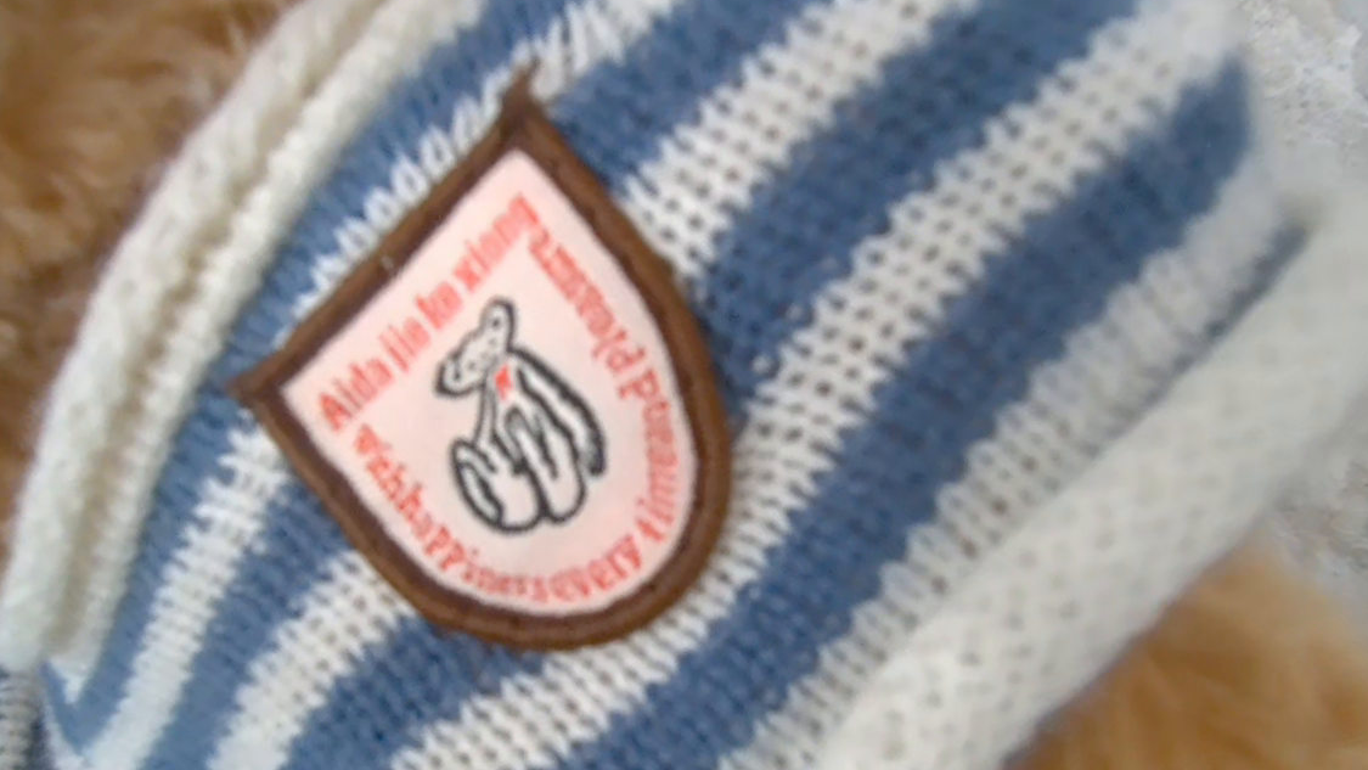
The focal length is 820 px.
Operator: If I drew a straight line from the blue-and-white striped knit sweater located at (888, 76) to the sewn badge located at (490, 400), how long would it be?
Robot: 0.037 m
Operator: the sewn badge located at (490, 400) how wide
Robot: 0.032 m
